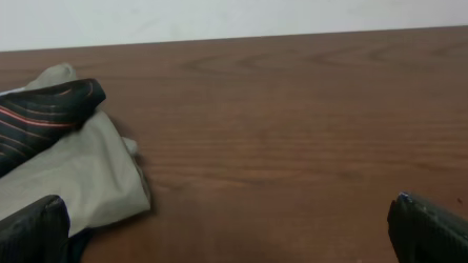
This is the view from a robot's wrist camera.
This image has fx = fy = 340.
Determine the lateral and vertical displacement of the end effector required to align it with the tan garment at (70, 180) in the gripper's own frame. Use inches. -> 4.5 in left and 3.6 in down
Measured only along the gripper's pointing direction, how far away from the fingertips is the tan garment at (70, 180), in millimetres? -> 120 mm
